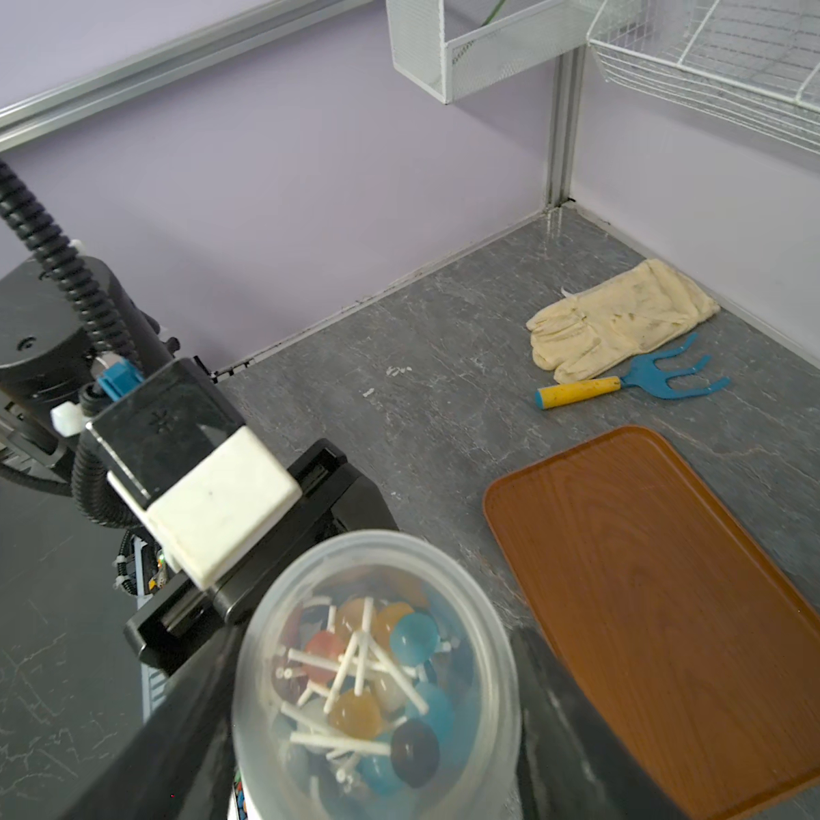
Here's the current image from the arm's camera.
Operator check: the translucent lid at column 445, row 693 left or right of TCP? Right.
